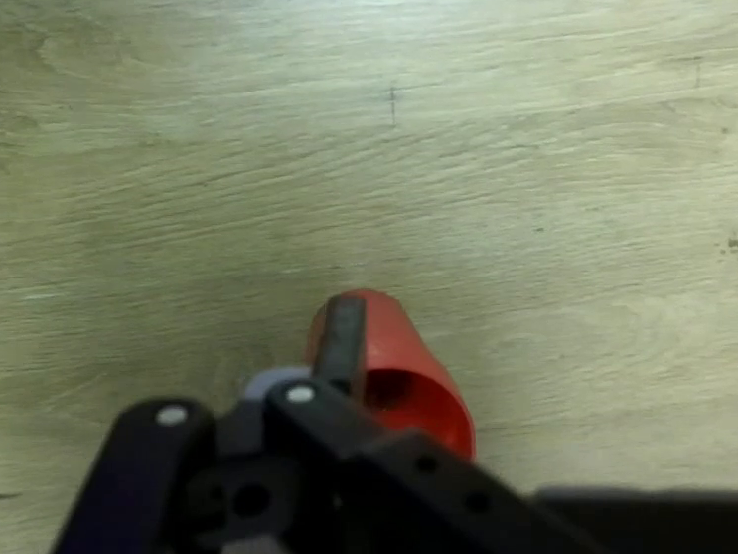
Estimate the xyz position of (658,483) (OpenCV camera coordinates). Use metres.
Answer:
(0.169, 0.121, 0.419)

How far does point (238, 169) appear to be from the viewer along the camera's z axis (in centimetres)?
35.0

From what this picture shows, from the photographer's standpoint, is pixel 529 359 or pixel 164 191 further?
pixel 529 359

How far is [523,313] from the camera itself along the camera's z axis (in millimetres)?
386

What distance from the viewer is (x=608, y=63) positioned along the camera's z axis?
348 millimetres

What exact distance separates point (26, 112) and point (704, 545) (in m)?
0.331

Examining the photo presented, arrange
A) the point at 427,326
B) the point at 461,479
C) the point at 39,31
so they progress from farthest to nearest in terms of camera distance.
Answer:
the point at 427,326 > the point at 39,31 > the point at 461,479

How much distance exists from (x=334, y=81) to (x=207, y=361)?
0.155 meters

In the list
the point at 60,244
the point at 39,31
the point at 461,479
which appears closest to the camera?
the point at 461,479

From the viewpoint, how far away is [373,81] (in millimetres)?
342

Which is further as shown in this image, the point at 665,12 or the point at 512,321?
the point at 512,321

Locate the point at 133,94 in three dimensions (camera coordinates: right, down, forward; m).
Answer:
(-0.106, -0.082, 0.335)

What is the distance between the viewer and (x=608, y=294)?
0.387m

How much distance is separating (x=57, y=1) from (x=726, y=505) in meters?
0.326

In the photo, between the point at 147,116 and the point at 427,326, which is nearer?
the point at 147,116

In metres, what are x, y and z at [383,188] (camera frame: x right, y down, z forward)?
(0.008, -0.044, 0.358)

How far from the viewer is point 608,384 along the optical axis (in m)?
0.403

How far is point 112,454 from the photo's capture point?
0.335ft

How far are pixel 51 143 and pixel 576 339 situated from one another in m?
0.280

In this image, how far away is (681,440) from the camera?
0.414 metres

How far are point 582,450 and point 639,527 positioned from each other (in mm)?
341

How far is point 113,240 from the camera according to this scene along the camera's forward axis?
355 mm

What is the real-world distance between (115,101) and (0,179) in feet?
0.210
